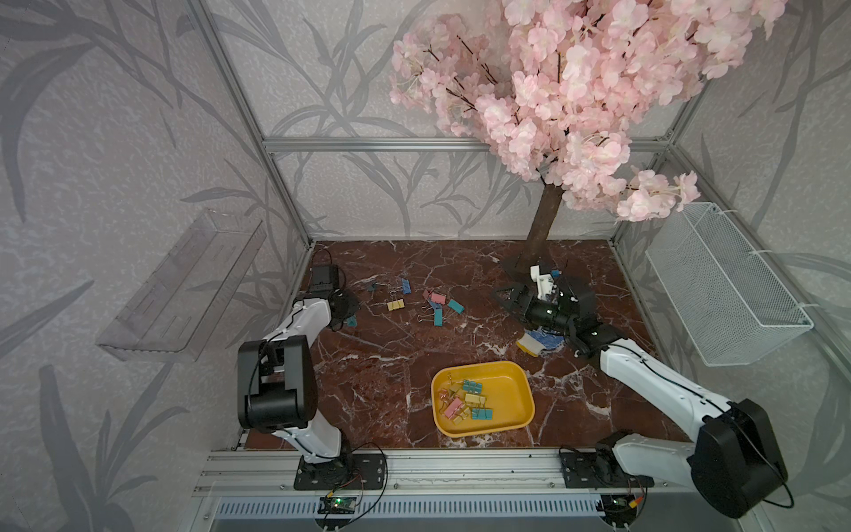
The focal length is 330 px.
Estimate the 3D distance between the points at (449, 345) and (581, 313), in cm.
44.7
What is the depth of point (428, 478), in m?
0.745
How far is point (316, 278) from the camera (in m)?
0.751
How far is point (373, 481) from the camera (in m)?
0.734
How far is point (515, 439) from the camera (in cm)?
79.9
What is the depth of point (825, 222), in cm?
59.2
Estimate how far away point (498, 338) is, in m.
0.973
